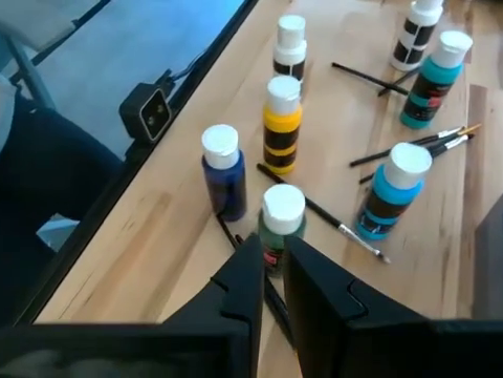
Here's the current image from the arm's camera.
Q: To pick up the paint bottle seen at (441, 68), how wide is it across?
A: 0.033 m
Q: Quick one: depth of the yellow bottle seen at (283, 110)?
A: 0.284 m
Q: The yellow bottle seen at (283, 110) less wide than 0.073 m? Write 1 for yes and 0 for no.
A: 1
Q: For my depth test, please say which of the paint bottle seen at (441, 68) and the black-and-white bottle seen at (407, 59) is the farther object.
A: The black-and-white bottle
